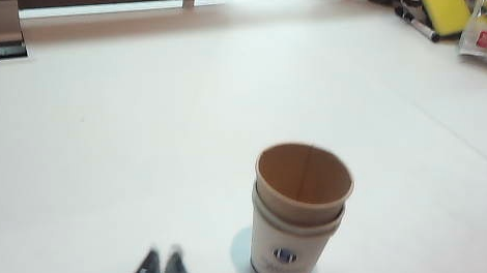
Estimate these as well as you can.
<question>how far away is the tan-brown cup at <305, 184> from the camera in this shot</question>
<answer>16.0 in</answer>
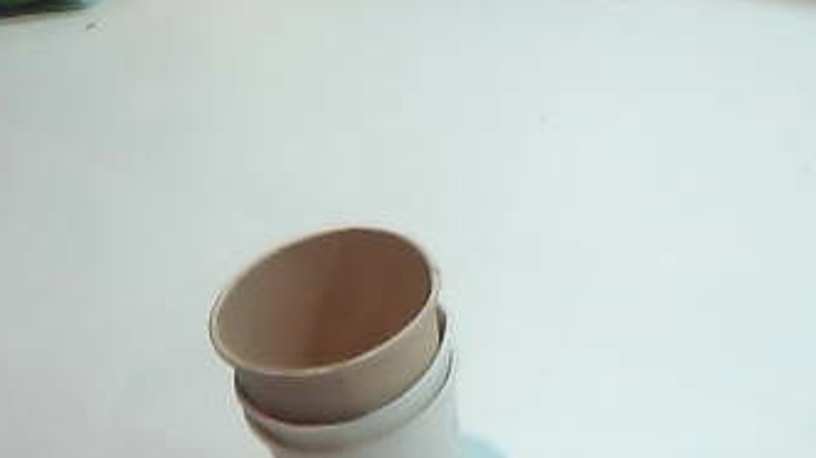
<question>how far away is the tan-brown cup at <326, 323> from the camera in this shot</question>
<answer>16.3 in</answer>
